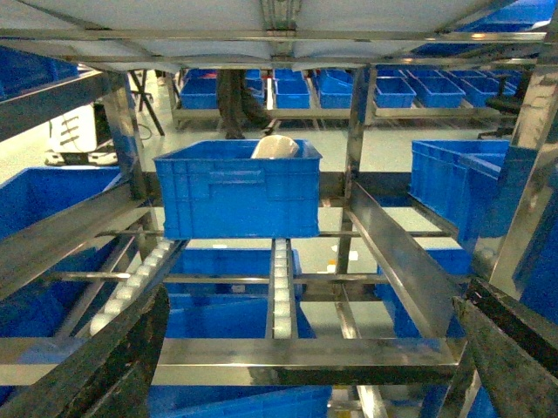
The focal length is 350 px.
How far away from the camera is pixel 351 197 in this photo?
3.417ft

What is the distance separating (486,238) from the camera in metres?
0.342

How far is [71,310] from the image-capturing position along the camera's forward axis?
83.4 cm

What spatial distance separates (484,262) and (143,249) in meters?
1.100

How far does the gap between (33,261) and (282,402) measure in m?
0.514

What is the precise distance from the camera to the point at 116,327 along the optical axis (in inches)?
3.09

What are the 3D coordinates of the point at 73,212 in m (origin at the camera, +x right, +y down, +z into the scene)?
(-0.465, -0.008, 0.766)

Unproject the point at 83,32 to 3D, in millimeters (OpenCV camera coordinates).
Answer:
(-257, -232, 444)

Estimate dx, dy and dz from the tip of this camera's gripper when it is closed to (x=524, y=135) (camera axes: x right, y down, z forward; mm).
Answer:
(188, -90, 193)

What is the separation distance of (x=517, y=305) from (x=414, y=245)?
53.6cm

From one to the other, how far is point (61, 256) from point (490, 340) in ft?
2.523

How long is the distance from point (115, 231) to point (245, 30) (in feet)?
2.073

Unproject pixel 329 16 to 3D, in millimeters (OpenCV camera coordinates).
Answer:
(45, -220, 385)

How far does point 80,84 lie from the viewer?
80.0 centimetres

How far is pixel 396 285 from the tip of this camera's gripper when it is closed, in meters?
0.581

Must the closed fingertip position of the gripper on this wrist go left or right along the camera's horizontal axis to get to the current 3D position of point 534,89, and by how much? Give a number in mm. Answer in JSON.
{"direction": "right", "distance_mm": 188}

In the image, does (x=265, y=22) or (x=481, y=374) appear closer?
(x=481, y=374)

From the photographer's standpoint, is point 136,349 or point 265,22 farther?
point 265,22

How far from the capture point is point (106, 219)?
888 mm

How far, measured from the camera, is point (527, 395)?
7.8 cm

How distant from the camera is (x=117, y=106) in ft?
3.075

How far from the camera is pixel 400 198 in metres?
1.094

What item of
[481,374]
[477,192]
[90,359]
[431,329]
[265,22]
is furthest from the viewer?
[477,192]

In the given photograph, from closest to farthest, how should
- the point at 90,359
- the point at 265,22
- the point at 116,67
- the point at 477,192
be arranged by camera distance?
the point at 90,359 → the point at 265,22 → the point at 477,192 → the point at 116,67

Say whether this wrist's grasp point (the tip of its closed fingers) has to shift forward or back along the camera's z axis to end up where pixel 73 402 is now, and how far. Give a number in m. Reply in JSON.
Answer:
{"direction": "back", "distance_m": 0.039}

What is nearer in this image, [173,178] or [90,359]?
[90,359]

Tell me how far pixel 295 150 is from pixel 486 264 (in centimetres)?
66.3
